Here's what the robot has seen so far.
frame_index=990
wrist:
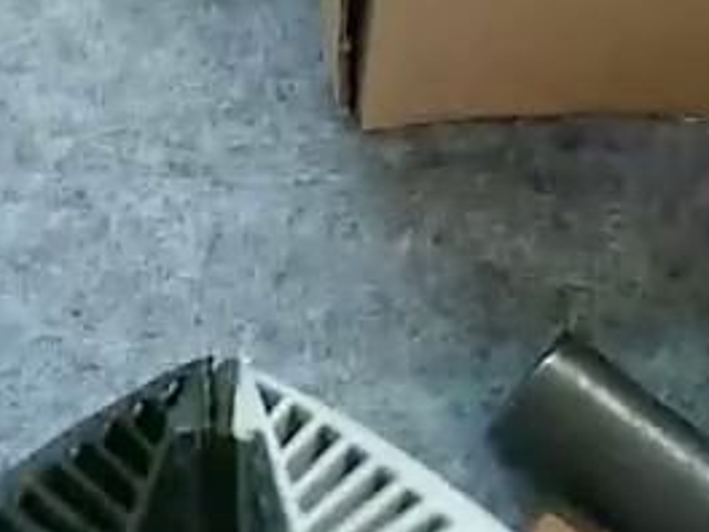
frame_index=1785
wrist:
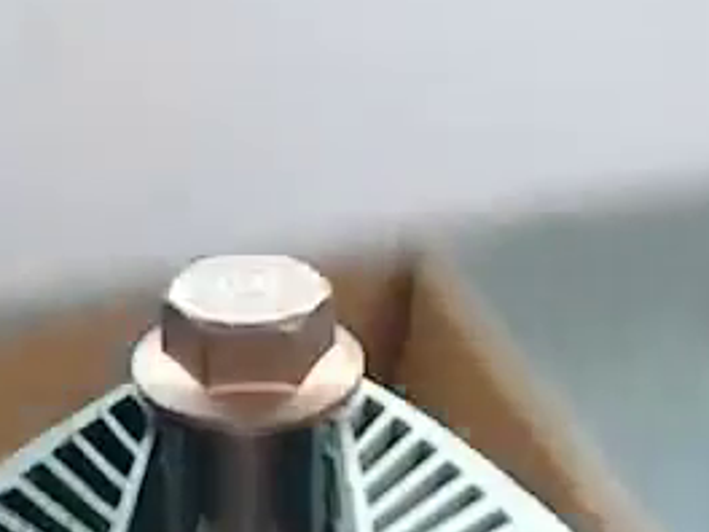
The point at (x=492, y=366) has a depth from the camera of 37.2 centimetres.
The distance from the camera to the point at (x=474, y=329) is 38.5 centimetres.
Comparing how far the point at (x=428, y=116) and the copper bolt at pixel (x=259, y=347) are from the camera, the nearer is the copper bolt at pixel (x=259, y=347).
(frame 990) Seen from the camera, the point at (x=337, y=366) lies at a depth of 17.1 centimetres.
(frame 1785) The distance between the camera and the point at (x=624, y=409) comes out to 45.8 centimetres.
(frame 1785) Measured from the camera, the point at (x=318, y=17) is 48.5 centimetres away.
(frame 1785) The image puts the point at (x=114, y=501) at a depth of 10.9 centimetres.
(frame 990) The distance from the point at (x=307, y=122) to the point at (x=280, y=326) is 3.3 centimetres.
